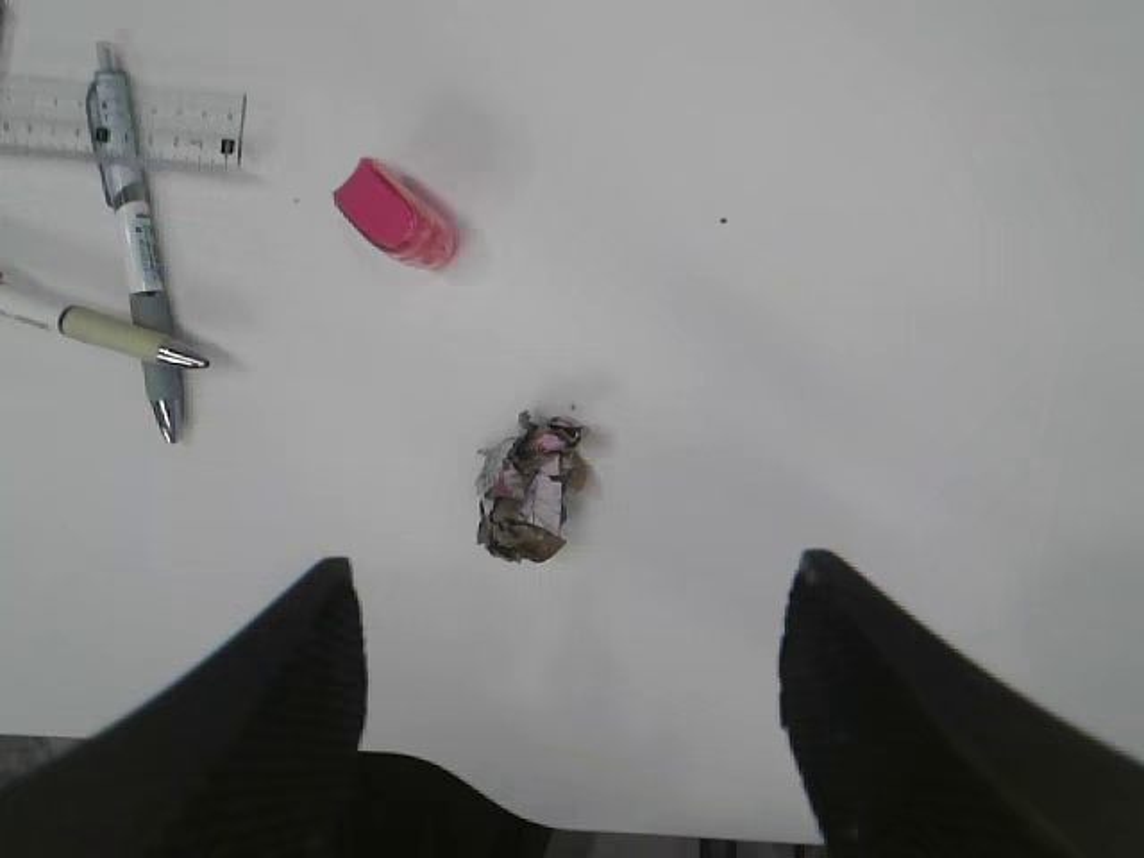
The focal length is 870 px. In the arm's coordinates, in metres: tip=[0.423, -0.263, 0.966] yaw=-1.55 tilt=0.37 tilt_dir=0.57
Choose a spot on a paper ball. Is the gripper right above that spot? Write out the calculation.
Paper ball: pixel (528, 488)
Spot straight below the gripper: (663, 412)
Offset right in the picture ≈ -0.042 m
Offset up in the picture ≈ -0.023 m
Picture right, in the arm's axes = (cos(yaw), sin(yaw)) = (cos(-1.55), sin(-1.55)) = (0.021, -1.000)
Picture up, in the arm's axes = (-sin(yaw), cos(yaw)) = (1.000, 0.021)
Move = offset right × picture right + offset up × picture up = -0.042 × (0.021, -1.000) + (-0.023) × (1.000, 0.021) = (-0.024, 0.042) m
New position = tip + move = (0.423, -0.263) + (-0.024, 0.042) = (0.399, -0.221) m
Length of the move = √((-0.024)² + 0.042²) = 0.048 m
Lined up (within 0.02 m)? 0.048 ≥ 0.02, so no
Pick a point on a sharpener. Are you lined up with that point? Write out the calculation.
Sharpener: pixel (397, 213)
Spot straight below the gripper: (663, 412)
Offset right in the picture ≈ -0.082 m
Offset up in the picture ≈ 0.066 m
Picture right, in the arm's axes = (cos(yaw), sin(yaw)) = (cos(-1.55), sin(-1.55)) = (0.021, -1.000)
Picture up, in the arm's axes = (-sin(yaw), cos(yaw)) = (1.000, 0.021)
Move = offset right × picture right + offset up × picture up = -0.082 × (0.021, -1.000) + 0.066 × (1.000, 0.021) = (0.064, 0.083) m
New position = tip + move = (0.423, -0.263) + (0.064, 0.083) = (0.487, -0.180) m
Length of the move = √(0.064² + 0.083²) = 0.105 m
Lined up (within 0.02 m)? 0.105 ≥ 0.02, so no
